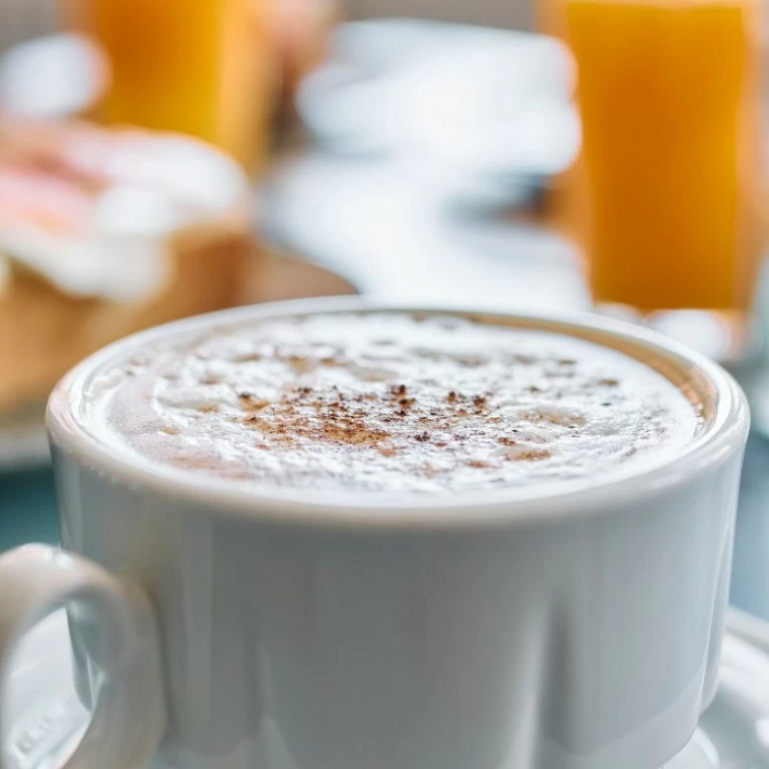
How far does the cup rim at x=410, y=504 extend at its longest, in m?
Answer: 0.087 m.
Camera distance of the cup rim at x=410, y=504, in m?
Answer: 0.212 m.
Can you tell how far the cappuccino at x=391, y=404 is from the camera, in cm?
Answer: 25.3 cm.
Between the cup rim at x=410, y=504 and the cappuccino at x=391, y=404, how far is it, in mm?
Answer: 43 mm.
